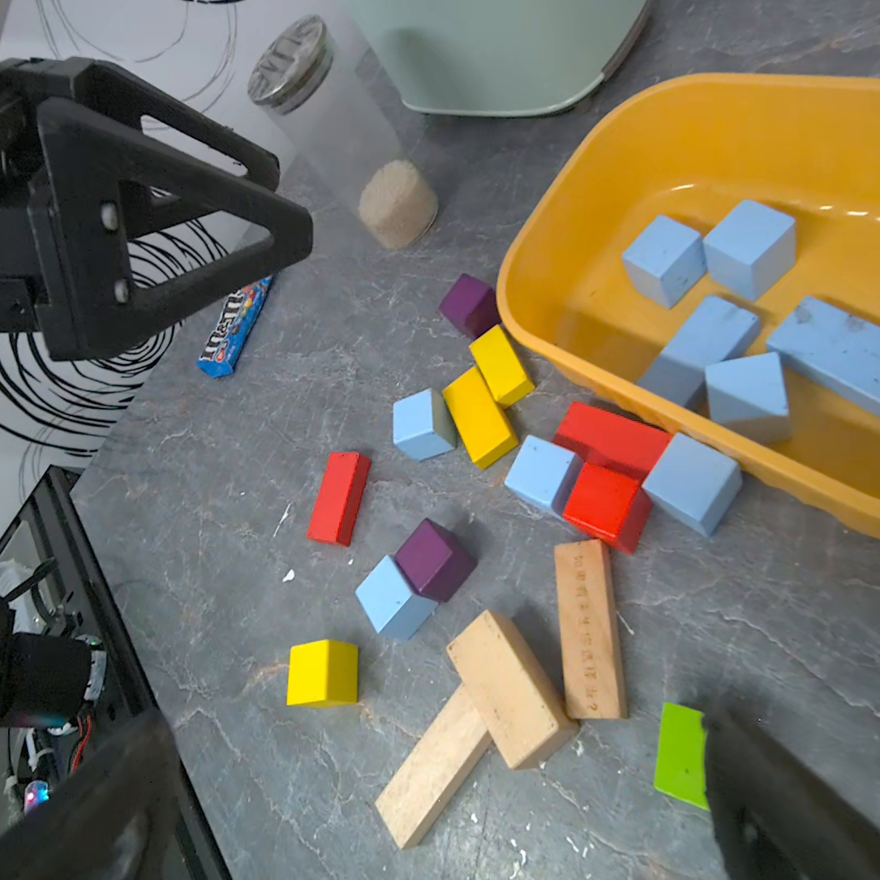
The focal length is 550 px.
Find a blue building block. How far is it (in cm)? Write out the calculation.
Pixel: (861, 360)
Edge pixels: (837, 392), (871, 323)
Size in pixels = √((871 − 837)² + (392 − 323)²) = 77 px
Real size ≈ 3.3 cm
Depth = focal length × real size / size in pixels = 550 × 3.3 / 77 = 23.6 cm
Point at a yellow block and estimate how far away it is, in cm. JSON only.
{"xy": [482, 424], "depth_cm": 33.7}
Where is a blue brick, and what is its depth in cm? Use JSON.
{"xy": [693, 478], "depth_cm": 24.4}
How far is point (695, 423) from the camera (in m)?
0.217
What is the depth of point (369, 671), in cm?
32.7
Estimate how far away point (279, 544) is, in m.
0.410
